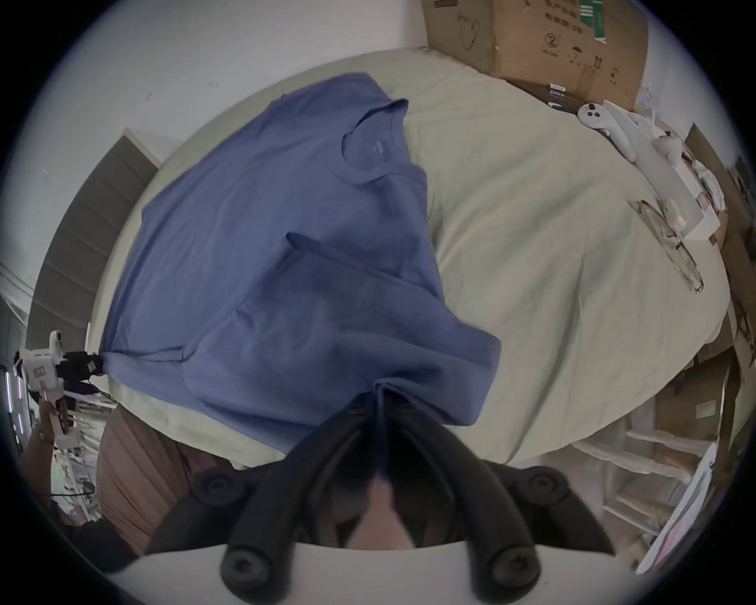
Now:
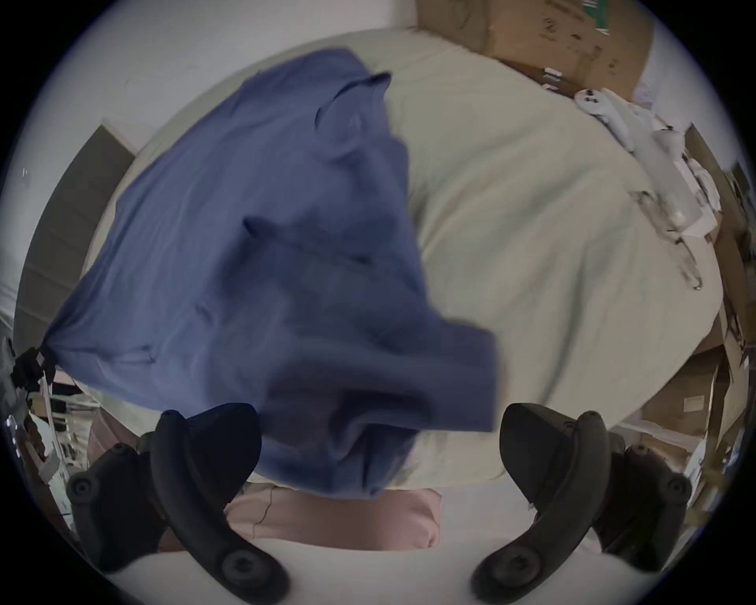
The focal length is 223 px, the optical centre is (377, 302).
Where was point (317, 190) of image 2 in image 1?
[348, 211]
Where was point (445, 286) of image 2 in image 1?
[457, 294]
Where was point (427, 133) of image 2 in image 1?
[442, 158]
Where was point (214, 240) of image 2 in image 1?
[254, 251]
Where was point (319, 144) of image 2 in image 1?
[347, 169]
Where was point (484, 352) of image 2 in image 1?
[491, 350]
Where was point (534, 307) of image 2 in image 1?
[536, 312]
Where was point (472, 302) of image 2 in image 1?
[480, 308]
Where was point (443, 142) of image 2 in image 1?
[456, 167]
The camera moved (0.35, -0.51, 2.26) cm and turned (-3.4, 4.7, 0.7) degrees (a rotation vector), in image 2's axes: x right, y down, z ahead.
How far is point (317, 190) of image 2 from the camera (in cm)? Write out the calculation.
Match in image 1: (348, 211)
Lens distortion: too large to triangulate
Depth ≈ 13.4 cm
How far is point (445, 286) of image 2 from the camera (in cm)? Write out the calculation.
Match in image 1: (457, 294)
Lens distortion: small
Corrected for the turn = (457, 294) rotated by (3.4, -4.7, -0.7) degrees = (437, 280)
Parallax in x = 437 - 445 = -8 px, too small to triangulate
Depth ≈ 11.3 cm
